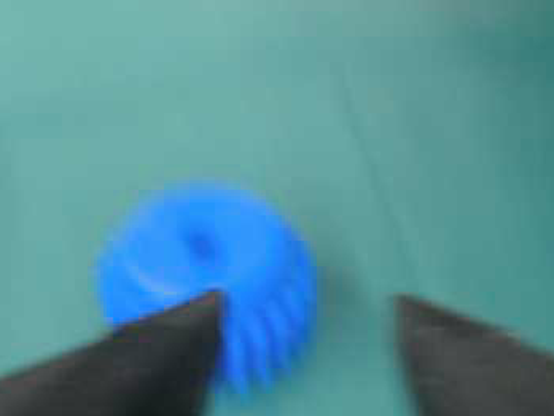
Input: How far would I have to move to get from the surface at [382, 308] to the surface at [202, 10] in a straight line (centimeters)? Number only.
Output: 24.2
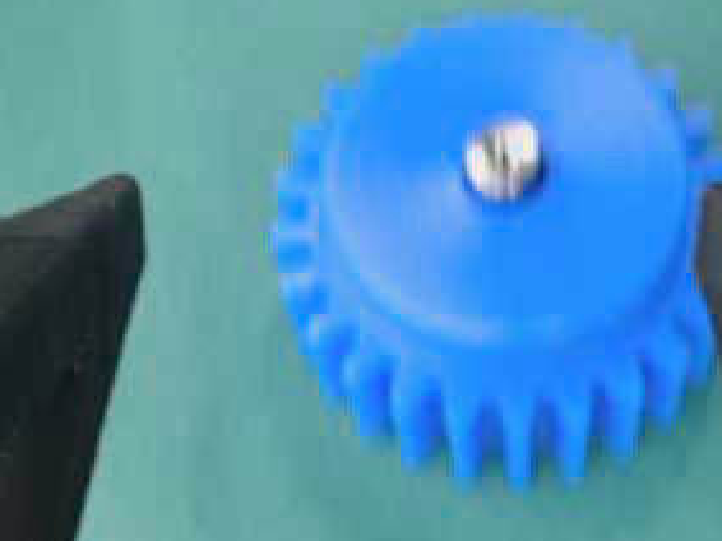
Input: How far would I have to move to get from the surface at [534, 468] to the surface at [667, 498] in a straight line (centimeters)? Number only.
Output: 2.3
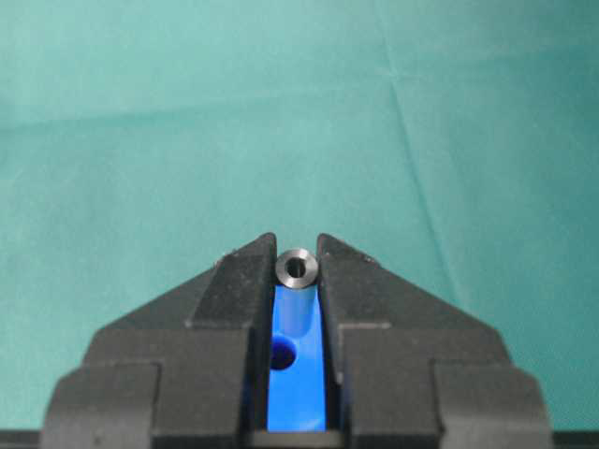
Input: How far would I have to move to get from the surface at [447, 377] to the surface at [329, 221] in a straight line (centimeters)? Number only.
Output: 22.5
